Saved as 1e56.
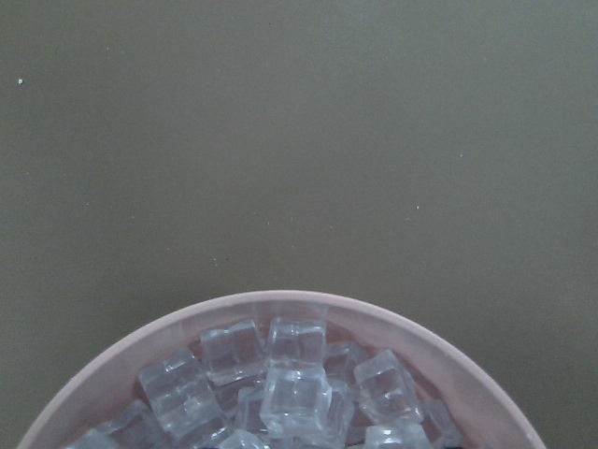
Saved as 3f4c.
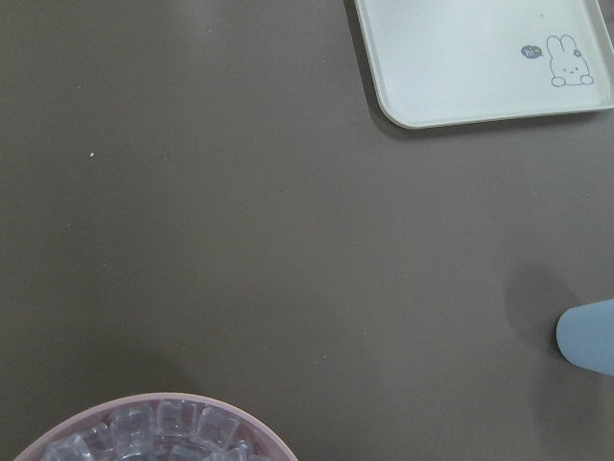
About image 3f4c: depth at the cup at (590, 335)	0.397 m.
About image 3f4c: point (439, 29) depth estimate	0.472 m.
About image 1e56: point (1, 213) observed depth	0.254 m.
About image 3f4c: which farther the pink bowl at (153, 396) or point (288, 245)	Point (288, 245).
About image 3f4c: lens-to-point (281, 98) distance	0.416 m.
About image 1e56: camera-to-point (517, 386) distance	0.236 m.
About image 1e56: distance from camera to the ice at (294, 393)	0.180 m.
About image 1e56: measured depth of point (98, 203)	0.255 m.
